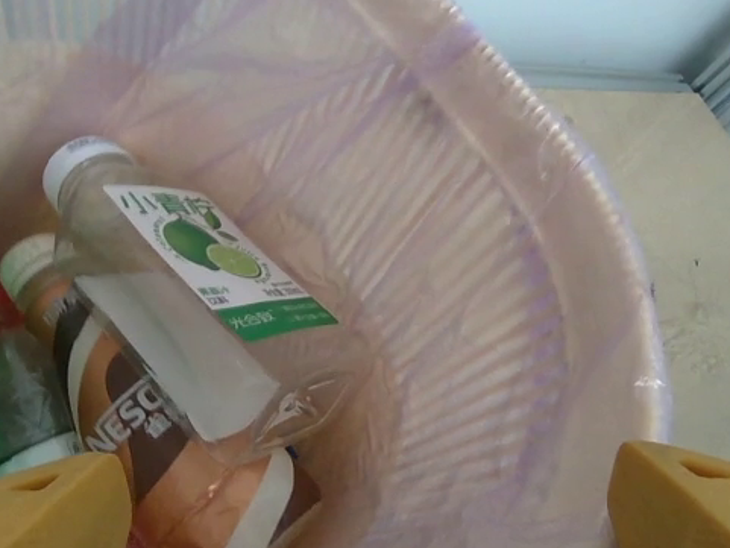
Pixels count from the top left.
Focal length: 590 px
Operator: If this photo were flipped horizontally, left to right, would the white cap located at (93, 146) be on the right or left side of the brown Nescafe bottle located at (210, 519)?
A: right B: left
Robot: A
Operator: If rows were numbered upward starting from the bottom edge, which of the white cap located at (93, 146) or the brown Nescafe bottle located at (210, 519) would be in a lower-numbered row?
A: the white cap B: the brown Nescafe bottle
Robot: B
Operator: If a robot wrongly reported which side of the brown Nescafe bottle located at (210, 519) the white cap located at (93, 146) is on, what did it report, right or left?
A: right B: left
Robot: A
